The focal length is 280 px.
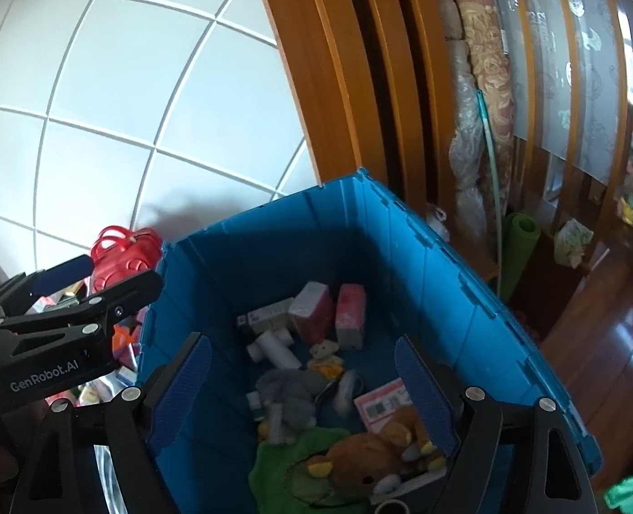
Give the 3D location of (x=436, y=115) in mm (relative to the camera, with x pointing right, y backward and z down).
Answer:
(385, -746, -447)

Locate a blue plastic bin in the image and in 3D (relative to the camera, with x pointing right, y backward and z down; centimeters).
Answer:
(403, 240), at (12.7, -39.3, -2.3)

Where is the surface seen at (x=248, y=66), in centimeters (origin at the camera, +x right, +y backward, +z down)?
(-18.8, -64.9, -54.9)

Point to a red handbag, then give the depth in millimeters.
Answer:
(128, 253), 685 millimeters

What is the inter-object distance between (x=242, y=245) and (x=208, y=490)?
1.418 ft

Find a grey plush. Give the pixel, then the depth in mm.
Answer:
(285,395), 448 mm

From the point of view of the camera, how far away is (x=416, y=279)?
379mm

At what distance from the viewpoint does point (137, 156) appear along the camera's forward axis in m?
0.685

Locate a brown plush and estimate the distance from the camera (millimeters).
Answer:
(367, 453), 297 millimeters

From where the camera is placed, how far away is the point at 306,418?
0.407 metres

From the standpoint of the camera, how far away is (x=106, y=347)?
0.264 ft

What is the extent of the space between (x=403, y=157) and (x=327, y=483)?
85.8cm

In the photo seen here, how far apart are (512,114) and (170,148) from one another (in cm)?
121.3

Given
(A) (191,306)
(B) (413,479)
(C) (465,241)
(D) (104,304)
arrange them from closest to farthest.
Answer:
(D) (104,304), (B) (413,479), (A) (191,306), (C) (465,241)

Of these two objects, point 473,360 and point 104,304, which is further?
point 473,360

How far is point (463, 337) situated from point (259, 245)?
0.399 m

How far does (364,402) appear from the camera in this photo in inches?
16.86

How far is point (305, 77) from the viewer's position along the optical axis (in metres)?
0.623

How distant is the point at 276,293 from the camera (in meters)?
0.608

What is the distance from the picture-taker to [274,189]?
90.6cm

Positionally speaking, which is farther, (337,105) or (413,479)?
(337,105)
